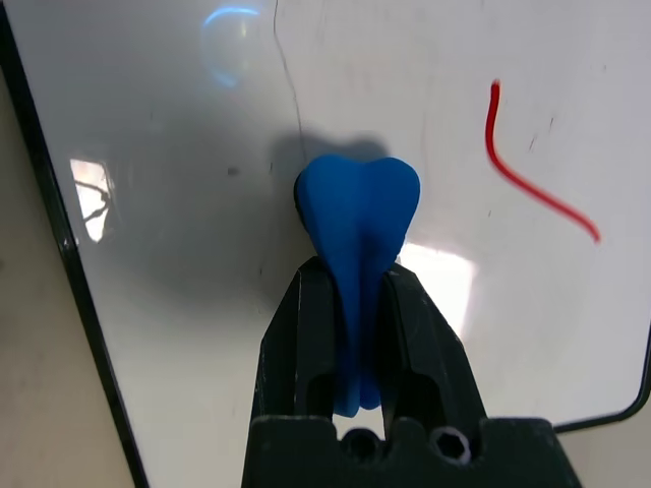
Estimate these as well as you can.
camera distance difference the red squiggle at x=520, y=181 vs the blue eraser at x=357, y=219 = 22 mm
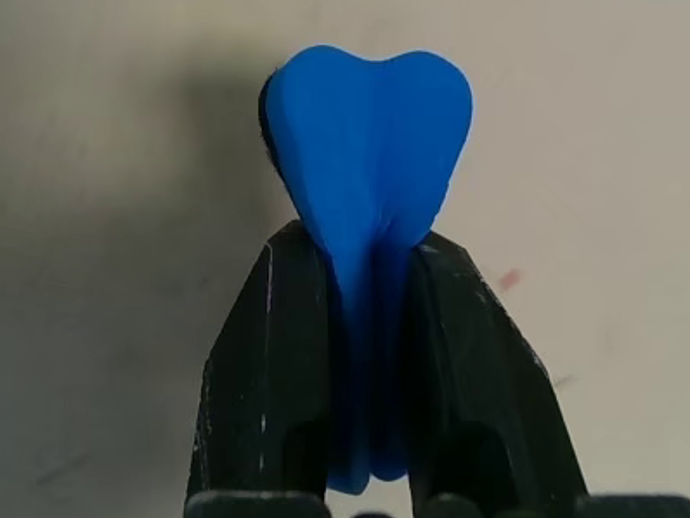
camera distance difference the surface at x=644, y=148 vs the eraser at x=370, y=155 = 56 mm
